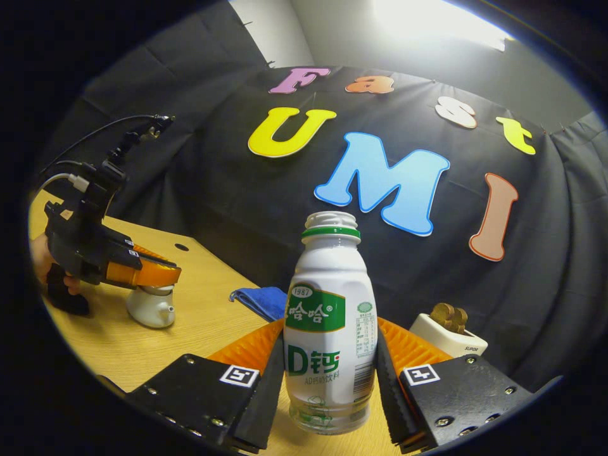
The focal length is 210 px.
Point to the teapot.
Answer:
(151, 310)

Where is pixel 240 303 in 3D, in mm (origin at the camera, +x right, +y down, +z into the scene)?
(-169, 215, 466)

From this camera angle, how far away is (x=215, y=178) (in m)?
0.712

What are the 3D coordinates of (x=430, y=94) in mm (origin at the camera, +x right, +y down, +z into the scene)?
(506, -664, 541)

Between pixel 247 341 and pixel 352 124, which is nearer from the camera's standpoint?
pixel 247 341

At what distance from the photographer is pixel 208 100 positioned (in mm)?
730

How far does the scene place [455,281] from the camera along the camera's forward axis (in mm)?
401

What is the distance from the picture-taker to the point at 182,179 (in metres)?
0.700

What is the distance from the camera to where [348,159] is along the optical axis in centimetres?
56.4

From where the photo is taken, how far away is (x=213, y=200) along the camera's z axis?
27.75 inches

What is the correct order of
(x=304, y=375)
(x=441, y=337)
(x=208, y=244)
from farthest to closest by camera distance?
(x=208, y=244) > (x=441, y=337) > (x=304, y=375)

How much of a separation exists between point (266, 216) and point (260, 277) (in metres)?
0.224

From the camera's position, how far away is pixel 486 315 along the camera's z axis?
0.338m

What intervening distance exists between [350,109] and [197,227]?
2.512ft

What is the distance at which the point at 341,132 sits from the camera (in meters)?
0.602

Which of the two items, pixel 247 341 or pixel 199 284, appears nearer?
pixel 247 341

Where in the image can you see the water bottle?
(330,329)

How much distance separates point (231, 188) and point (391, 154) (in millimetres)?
564

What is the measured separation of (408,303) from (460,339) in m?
0.221
